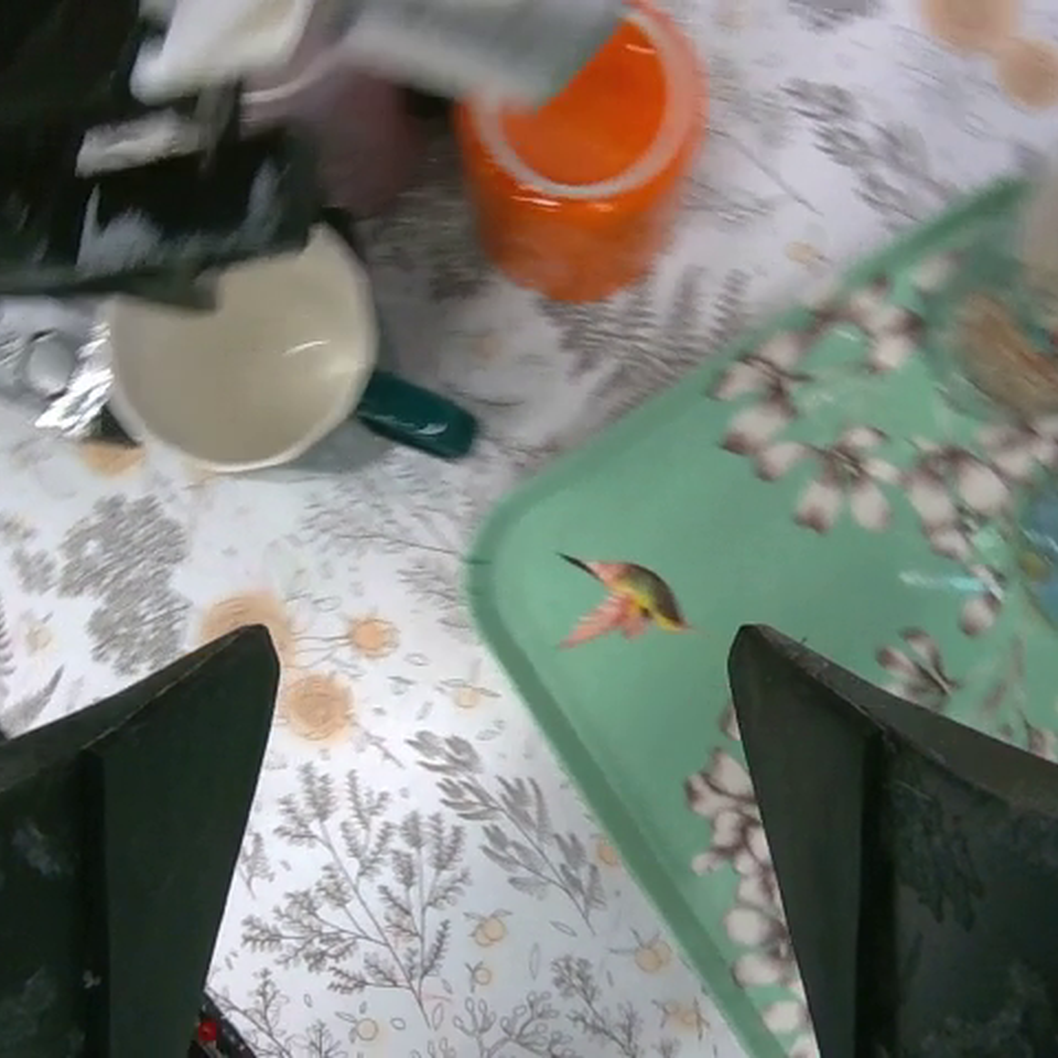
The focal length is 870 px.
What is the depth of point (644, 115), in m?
0.286
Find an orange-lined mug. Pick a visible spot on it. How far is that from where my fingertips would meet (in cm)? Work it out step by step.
Where the fingertips would meet: at (496, 651), depth ~ 14.9 cm
Orange-lined mug: at (574, 177), depth ~ 28.6 cm
Forward = object depth - fingertip depth = 28.6 - 14.9 = 13.7 cm
Right of the fingertips ~ 2.4 cm
Down from the fingertips ~ -13.9 cm
Straight-line distance = sqrt(forward**2 + right**2 + down**2) = sqrt(13.7**2 + 2.4**2 + (-13.9)**2) = 19.7 cm
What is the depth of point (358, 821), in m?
0.368
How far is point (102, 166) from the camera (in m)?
0.163
